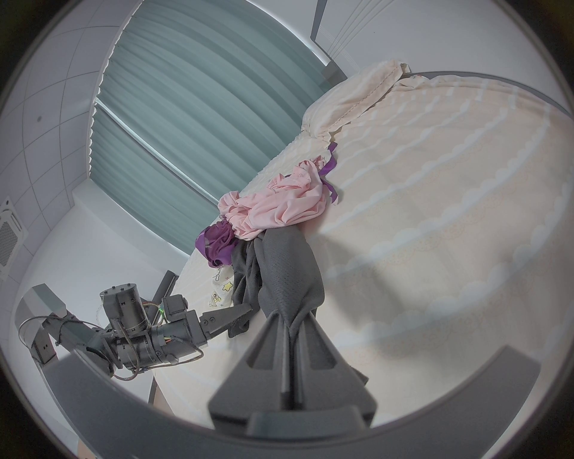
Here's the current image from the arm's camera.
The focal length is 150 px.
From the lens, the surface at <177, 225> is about 2.17 metres away.
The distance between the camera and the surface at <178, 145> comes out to 1.33 metres.
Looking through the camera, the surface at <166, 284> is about 2.11 metres away.
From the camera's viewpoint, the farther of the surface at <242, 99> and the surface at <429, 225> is the surface at <242, 99>.
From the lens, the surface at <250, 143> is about 1.36 metres away.
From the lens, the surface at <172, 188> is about 1.72 metres away.
